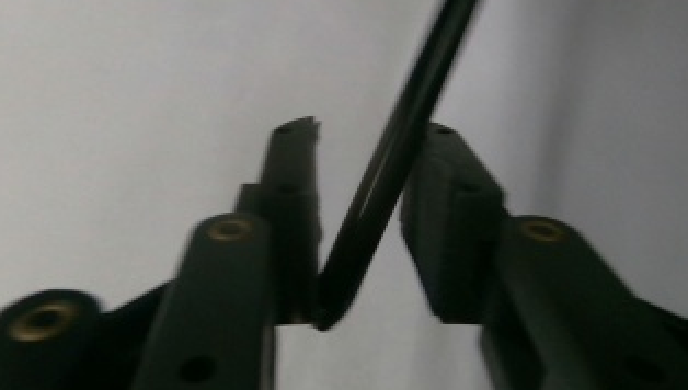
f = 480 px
Q: Estimate the real-world distance between the thin rod at x=393, y=165 and pixel x=233, y=198.
(1) 26.2 cm
(2) 10.4 cm
(3) 41.4 cm
(4) 16.5 cm
A: 2
Q: Quick check: how far is pixel x=367, y=152 from pixel x=456, y=27?
(1) 3.9 cm
(2) 15.8 cm
(3) 7.9 cm
(4) 1.9 cm
A: 3
Q: i need the depth for the thin rod at x=393, y=165
(1) 16.4 cm
(2) 9.6 cm
(3) 27.7 cm
(4) 47.0 cm
A: 2
Q: Pixel x=233, y=198 closer than pixel x=548, y=290?
(1) No
(2) Yes
A: 1
Q: How far away does pixel x=367, y=152 sit from the point where this was shot?
(1) 78.2 cm
(2) 16.9 cm
(3) 168.6 cm
(4) 36.3 cm
A: 2
Q: Which would the camera see as farther away: pixel x=448, y=176 or pixel x=75, y=185?
(1) pixel x=448, y=176
(2) pixel x=75, y=185
A: 2
Q: Okay, pixel x=456, y=27 versus pixel x=542, y=338: which one's closer to the camera?
(1) pixel x=542, y=338
(2) pixel x=456, y=27
A: 1
